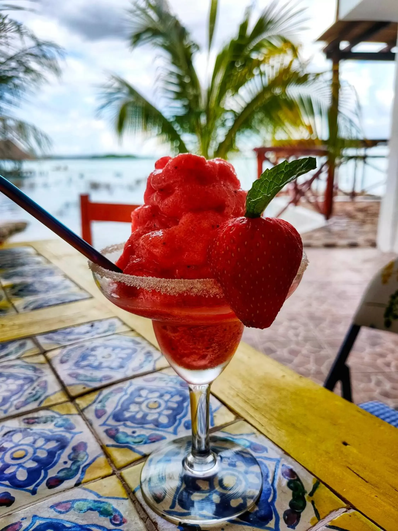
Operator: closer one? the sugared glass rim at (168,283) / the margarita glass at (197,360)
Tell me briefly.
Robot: The nearer one is the sugared glass rim.
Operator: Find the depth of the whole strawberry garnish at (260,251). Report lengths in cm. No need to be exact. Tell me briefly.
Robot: That's 27 cm.
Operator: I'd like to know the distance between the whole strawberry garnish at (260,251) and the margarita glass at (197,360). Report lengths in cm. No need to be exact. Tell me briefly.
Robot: Around 10 cm.
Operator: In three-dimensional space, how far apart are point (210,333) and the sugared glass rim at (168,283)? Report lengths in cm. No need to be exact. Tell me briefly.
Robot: It comes to 6 cm.
